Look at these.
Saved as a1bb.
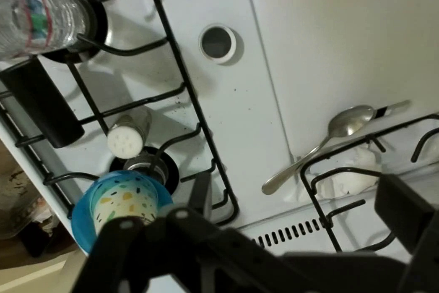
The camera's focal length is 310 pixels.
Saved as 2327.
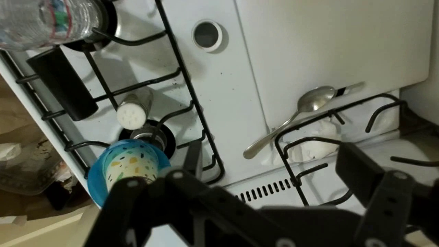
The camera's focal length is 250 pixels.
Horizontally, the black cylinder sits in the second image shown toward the left.
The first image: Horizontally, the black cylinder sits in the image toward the left.
